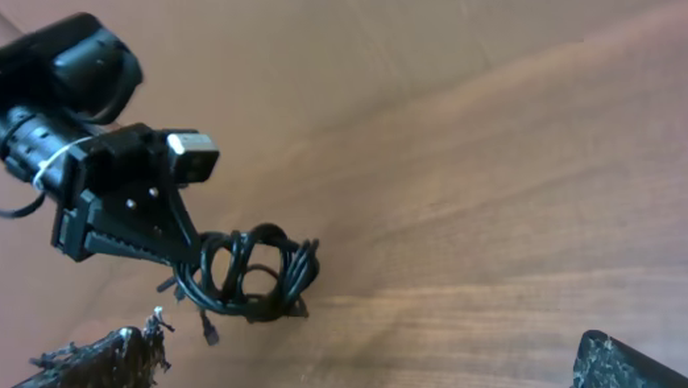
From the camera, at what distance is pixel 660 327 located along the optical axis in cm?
28.0

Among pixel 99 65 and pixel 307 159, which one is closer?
pixel 99 65

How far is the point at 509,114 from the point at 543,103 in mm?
42

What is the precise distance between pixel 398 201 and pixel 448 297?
0.566 ft

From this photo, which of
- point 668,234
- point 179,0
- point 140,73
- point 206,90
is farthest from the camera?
point 206,90

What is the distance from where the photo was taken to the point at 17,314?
862mm

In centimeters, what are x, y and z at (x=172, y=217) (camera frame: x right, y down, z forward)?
(-12.9, 1.7, 33.1)

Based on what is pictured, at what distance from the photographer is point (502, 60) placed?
619 mm

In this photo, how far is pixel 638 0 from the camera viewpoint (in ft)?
1.66

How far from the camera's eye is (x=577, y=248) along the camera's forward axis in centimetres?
35.5

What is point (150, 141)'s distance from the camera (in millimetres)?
329

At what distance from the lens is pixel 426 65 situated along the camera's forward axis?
0.67m

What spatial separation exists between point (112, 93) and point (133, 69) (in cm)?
2.7

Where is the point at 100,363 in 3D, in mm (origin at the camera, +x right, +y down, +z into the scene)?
(-43, 30, 78)

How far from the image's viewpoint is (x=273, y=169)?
858 millimetres

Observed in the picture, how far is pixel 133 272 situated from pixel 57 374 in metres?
0.97

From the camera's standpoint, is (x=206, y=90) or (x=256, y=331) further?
(x=206, y=90)
